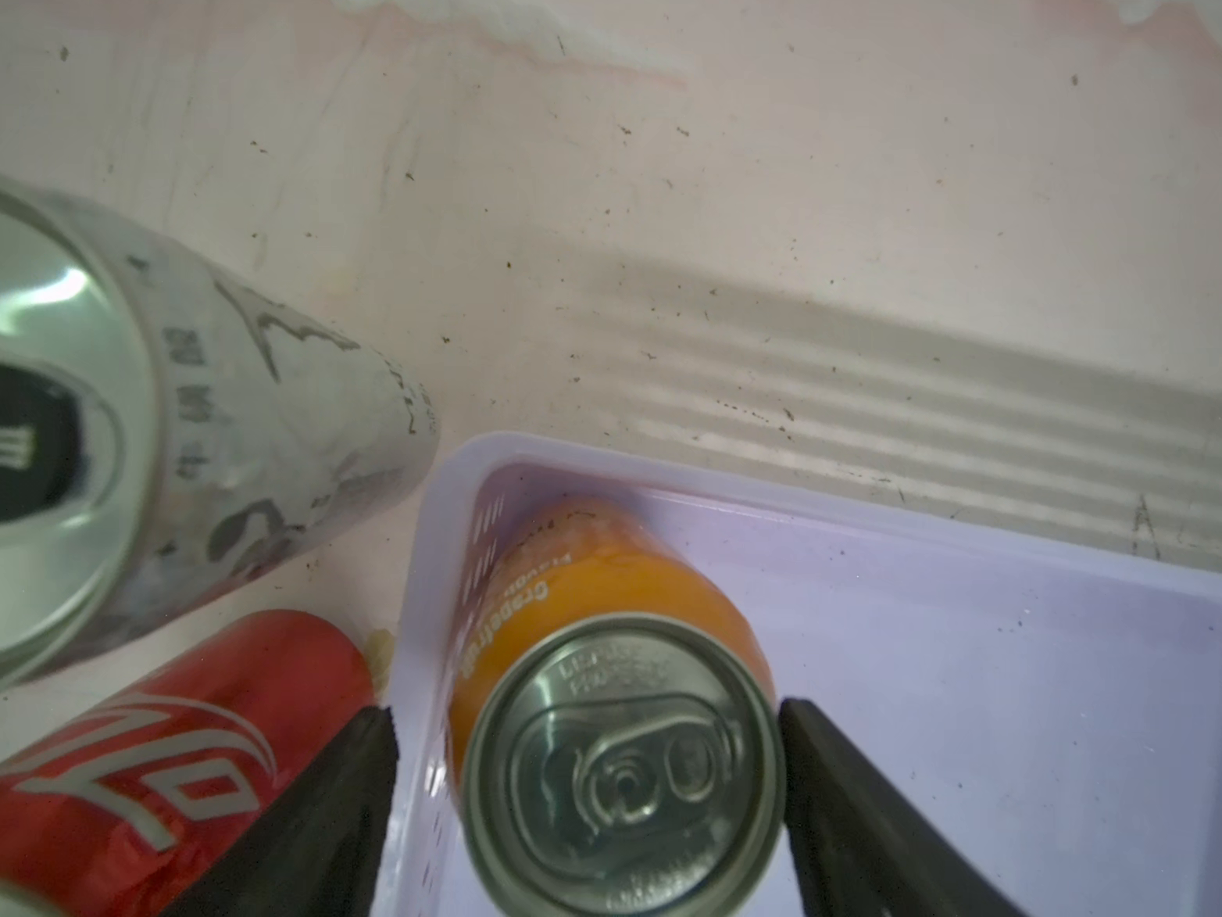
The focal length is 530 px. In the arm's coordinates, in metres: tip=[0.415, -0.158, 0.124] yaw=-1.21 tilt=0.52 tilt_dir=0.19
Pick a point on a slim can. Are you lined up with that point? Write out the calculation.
Slim can: pixel (612, 710)
Going straight down, the gripper lands at: (584, 733)
Gap right in the picture ~ 0.004 m
Gap up in the picture ~ 0.007 m
Picture right, in the arm's axes = (cos(yaw), sin(yaw)) = (cos(-1.21), sin(-1.21)) = (0.353, -0.936)
Picture up, in the arm's axes = (-sin(yaw), cos(yaw)) = (0.936, 0.353)
Move = gap right * picture right + gap up * picture up = 0.004 * (0.353, -0.936) + 0.007 * (0.936, 0.353) = (0.008, -0.001) m
Goal = tip + move = (0.415, -0.158) + (0.008, -0.001) = (0.423, -0.159) m
Length of the move = sqrt(0.008**2 + (-0.001)**2) = 0.008 m
Lined up (within 0.02 m)? 0.008 < 0.02, so yes
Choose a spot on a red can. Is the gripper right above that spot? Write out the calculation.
Red can: pixel (91, 827)
Going straight down, the gripper lands at: (584, 733)
Gap right in the picture ~ -0.088 m
Gap up in the picture ~ -0.014 m
Picture right, in the arm's axes = (cos(yaw), sin(yaw)) = (cos(-1.21), sin(-1.21)) = (0.353, -0.936)
Picture up, in the arm's axes = (-sin(yaw), cos(yaw)) = (0.936, 0.353)
Move = gap right * picture right + gap up * picture up = -0.088 * (0.353, -0.936) + (-0.014) * (0.936, 0.353) = (-0.044, 0.077) m
Goal = tip + move = (0.415, -0.158) + (-0.044, 0.077) = (0.371, -0.081) m
Length of the move = sqrt((-0.044)**2 + 0.077**2) = 0.089 m
Lined up (within 0.02 m)? 0.089 >= 0.02, so no
